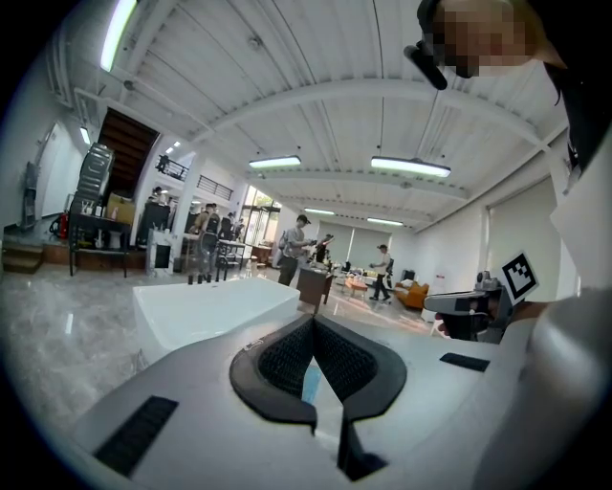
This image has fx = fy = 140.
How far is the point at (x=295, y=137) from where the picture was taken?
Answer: about 220.5 centimetres
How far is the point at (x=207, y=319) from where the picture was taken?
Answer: about 73.3 centimetres
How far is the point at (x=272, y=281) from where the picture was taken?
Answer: about 189.9 centimetres
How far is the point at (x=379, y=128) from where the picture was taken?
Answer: about 161.9 centimetres
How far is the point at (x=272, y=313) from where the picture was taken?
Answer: about 115.5 centimetres
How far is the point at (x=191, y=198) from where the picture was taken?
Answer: about 262.8 centimetres
